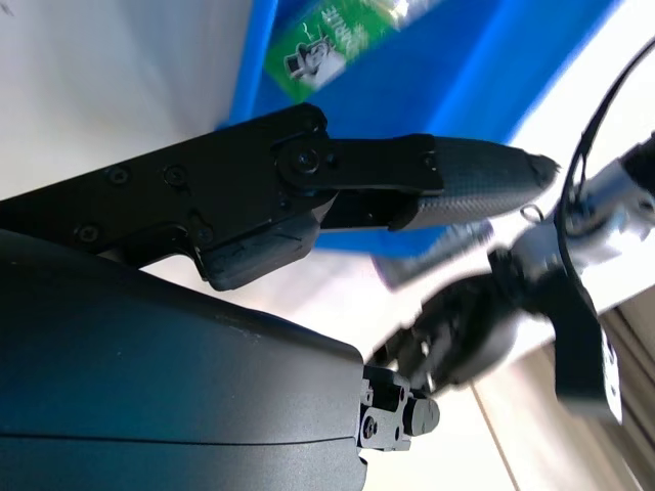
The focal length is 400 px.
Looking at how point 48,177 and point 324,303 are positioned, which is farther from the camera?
point 324,303

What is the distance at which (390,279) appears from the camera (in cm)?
37.8

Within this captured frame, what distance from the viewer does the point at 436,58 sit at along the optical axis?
0.937 feet

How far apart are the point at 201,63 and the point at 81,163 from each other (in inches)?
4.39

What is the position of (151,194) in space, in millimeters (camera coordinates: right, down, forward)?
(-35, -10, 75)

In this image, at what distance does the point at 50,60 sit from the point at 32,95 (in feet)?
0.09

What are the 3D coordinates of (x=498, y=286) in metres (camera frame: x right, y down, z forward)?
(0.126, 0.031, 0.312)

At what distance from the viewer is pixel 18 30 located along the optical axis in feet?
0.69

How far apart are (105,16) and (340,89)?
14.7cm

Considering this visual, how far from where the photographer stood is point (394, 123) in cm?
31.8

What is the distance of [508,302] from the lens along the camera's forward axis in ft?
1.00

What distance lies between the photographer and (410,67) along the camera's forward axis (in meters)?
0.29

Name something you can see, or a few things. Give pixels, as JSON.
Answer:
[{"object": "green packet", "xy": [344, 38]}, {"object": "blue tray", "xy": [482, 132]}]

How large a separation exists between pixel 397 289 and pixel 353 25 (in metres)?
0.24

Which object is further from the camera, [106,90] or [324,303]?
[324,303]

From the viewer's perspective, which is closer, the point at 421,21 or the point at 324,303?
the point at 421,21

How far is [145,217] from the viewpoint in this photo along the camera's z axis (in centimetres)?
7.4

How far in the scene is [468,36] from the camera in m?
0.28
